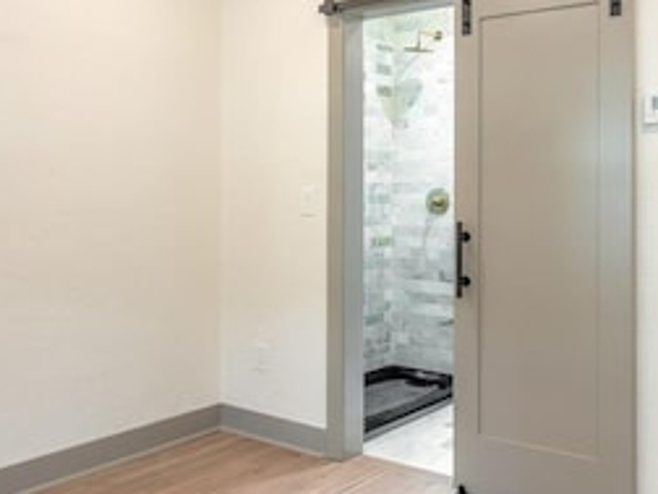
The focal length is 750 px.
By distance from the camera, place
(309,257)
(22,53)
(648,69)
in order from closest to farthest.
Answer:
(648,69), (22,53), (309,257)

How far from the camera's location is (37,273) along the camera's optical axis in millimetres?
3511

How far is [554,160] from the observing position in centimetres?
310

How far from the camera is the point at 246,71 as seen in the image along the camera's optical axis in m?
4.20

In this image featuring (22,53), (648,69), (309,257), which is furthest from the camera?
(309,257)

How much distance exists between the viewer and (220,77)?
4.30 m

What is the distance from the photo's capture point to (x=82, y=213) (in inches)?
145

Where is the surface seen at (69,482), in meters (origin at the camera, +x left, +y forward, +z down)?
(1.20, 3.69, 1.08)

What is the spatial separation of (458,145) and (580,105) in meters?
0.60

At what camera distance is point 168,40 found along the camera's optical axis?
401 cm

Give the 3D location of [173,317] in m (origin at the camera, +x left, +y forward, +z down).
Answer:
(0.82, 4.14, 0.36)

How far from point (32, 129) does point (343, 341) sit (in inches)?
71.4

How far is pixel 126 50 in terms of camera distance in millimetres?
3807

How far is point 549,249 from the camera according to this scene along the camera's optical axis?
3142mm

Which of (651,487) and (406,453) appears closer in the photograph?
(651,487)

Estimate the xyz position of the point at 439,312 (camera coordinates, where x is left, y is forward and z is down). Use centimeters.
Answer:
(-81, 539, 45)

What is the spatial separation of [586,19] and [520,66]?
1.10 feet

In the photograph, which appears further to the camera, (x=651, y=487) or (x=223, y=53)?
(x=223, y=53)

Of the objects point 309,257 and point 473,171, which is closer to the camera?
point 473,171

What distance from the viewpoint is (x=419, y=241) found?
551 centimetres

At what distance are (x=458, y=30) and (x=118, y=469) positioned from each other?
269 cm

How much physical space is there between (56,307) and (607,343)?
2463mm

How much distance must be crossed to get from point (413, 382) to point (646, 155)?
113 inches
